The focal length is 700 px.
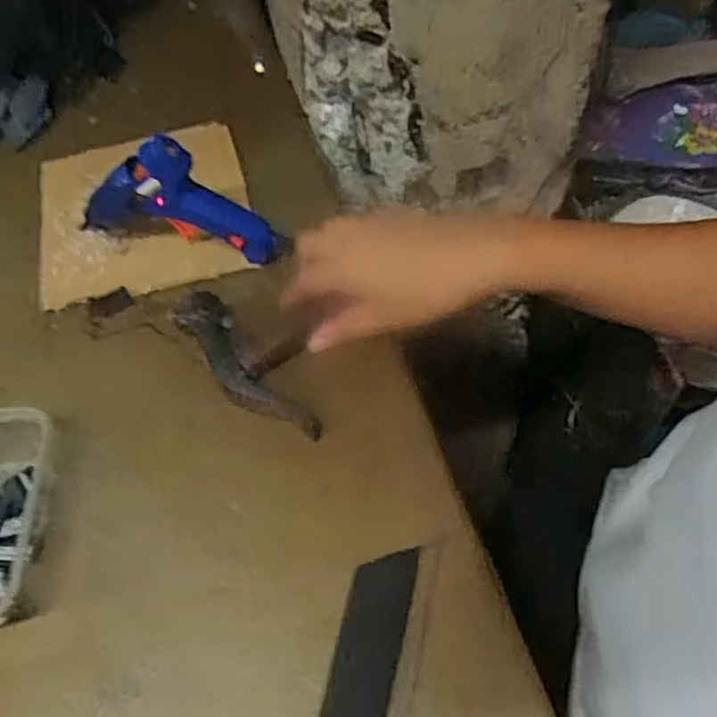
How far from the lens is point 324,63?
0.518m

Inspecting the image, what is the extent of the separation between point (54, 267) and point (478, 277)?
0.307 meters

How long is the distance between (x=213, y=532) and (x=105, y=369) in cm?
13.7

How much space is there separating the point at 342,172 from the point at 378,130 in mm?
73

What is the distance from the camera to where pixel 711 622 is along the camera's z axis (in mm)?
239

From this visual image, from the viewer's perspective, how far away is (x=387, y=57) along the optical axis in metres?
0.471

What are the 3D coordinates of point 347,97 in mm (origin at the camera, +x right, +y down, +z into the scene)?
(-9, -207, 555)

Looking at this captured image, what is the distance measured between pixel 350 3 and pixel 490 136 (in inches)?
6.27

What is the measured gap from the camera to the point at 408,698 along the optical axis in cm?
32.6

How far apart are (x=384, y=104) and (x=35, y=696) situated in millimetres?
429

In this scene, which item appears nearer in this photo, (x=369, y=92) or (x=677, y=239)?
(x=677, y=239)

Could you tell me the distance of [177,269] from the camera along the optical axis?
1.624 ft

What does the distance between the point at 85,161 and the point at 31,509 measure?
29.2 cm

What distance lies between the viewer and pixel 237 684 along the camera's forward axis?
0.336 meters

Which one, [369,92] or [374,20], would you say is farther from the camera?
[369,92]

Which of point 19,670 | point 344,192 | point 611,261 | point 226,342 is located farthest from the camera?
point 344,192

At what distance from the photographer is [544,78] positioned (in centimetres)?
51.5

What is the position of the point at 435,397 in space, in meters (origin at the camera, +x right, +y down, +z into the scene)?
(0.096, 0.048, 0.870)

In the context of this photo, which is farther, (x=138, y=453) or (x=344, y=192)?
(x=344, y=192)

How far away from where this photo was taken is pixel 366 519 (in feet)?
1.249

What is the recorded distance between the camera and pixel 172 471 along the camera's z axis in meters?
0.410

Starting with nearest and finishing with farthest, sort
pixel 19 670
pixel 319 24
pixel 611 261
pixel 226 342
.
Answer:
pixel 19 670 → pixel 611 261 → pixel 226 342 → pixel 319 24

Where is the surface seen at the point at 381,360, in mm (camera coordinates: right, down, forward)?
(14, 1, 425)
